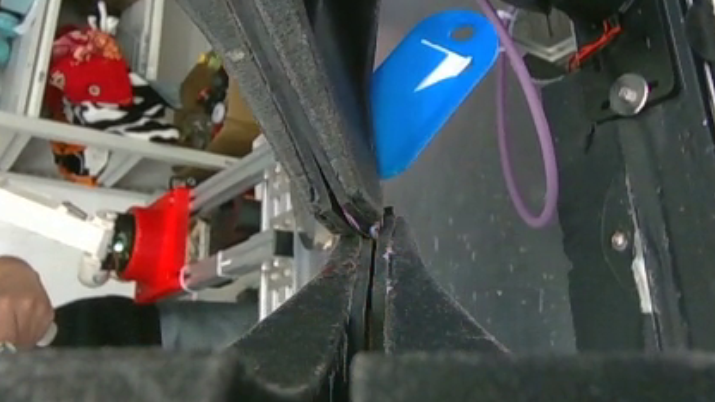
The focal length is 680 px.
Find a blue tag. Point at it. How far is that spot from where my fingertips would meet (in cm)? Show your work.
Where the fingertips would meet: pixel (381, 227), depth: about 14.9 cm
Blue tag: pixel (435, 66), depth: about 13.0 cm
Forward = object depth - fingertip depth = 13.0 - 14.9 = -1.9 cm
Right of the fingertips: about 1.1 cm
Down from the fingertips: about -3.3 cm
Total distance = sqrt(forward^2 + right^2 + down^2) = sqrt((-1.9)^2 + 1.1^2 + (-3.3)^2) = 4.0 cm
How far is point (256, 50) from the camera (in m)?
0.12
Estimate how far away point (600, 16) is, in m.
0.48
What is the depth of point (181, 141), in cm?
212.2
